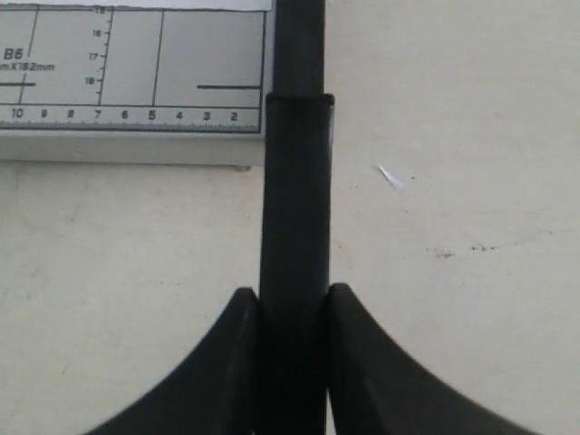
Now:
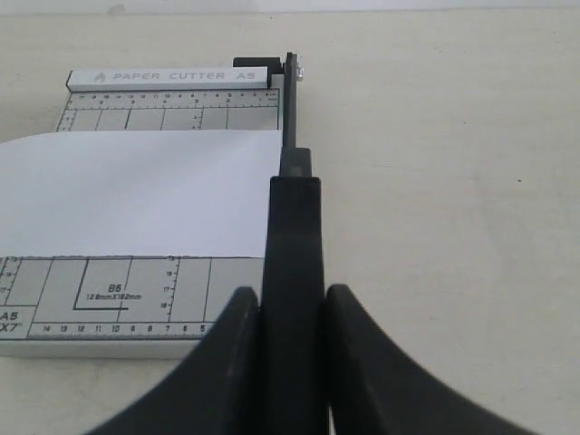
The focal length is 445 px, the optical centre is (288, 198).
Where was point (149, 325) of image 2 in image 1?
[70, 109]
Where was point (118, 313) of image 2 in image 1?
[20, 90]
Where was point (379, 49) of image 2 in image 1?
out of view
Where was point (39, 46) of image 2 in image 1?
out of view
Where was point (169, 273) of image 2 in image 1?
[96, 32]
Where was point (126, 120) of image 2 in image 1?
out of view
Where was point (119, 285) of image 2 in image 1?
[19, 50]
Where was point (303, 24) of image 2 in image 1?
out of view
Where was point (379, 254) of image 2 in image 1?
[426, 23]
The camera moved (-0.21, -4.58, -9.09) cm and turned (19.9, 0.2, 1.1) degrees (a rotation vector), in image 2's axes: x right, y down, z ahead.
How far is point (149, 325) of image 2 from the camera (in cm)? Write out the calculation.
In image 1: (70, 109)
Lens distortion: small
With the camera's turn undone = (70, 109) rotated by (-19.9, -0.2, -1.1) degrees = (69, 269)
Shift in x = 69 - 149 = -80 px
Pixels from centre = 69 - 288 = -219 px
Depth = (focal length * move right - pixels from centre * move ahead) / shift = (445 * (-0.21) - (-219) * (-9.09)) / (-80) = (-93.45 - 1990.71) / (-80) = -2084.16 / (-80) = 26.1 cm
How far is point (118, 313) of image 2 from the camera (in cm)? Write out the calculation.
In image 1: (20, 90)
Lens distortion: small
With the camera's turn undone = (20, 90) rotated by (-19.9, -0.2, -1.1) degrees = (23, 252)
Shift in x = 23 - 118 = -95 px
Pixels from centre = 23 - 288 = -265 px
Depth = (focal length * move right - pixels from centre * move ahead) / shift = (445 * (-0.21) - (-265) * (-9.09)) / (-95) = (-93.45 - 2408.85) / (-95) = -2502.3 / (-95) = 26.3 cm
